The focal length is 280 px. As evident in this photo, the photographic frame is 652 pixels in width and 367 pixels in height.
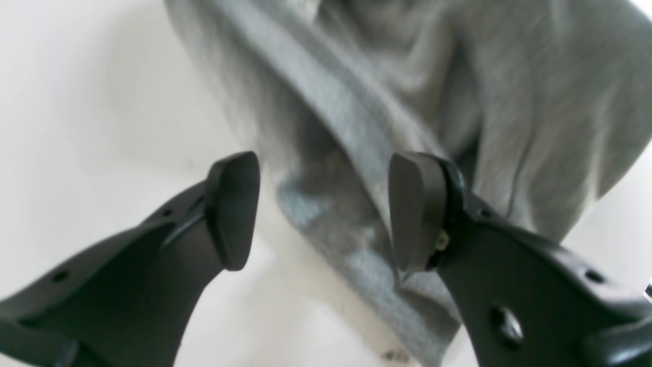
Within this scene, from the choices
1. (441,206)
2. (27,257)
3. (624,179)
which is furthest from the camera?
(624,179)

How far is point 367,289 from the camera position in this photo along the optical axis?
0.466ft

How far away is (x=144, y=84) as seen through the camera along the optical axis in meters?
0.156

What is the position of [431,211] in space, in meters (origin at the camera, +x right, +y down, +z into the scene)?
(0.028, 0.007, 0.078)

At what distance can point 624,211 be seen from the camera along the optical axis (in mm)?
180

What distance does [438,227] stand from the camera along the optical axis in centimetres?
7.9

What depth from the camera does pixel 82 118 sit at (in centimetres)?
15.1

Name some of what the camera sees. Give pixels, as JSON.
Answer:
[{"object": "t-shirt", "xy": [458, 76]}]

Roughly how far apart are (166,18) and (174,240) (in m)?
0.157

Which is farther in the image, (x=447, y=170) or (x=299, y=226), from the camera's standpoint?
(x=299, y=226)

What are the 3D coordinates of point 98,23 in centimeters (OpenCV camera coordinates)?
(-13.5, -9.4, 15.8)

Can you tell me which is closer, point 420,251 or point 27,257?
point 420,251

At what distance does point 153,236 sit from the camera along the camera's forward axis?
6.4 cm

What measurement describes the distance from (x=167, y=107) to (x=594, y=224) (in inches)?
10.76

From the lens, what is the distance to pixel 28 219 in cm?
14.2

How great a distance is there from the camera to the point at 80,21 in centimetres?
15.7

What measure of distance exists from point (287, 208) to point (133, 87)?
0.371 ft
